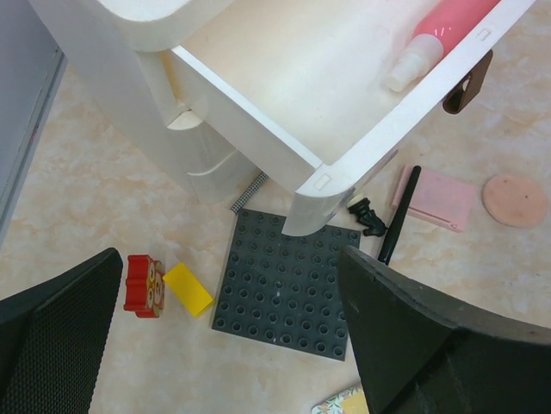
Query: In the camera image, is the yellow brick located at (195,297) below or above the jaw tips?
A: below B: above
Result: A: below
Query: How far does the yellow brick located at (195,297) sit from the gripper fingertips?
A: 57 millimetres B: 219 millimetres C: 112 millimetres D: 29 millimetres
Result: B: 219 millimetres
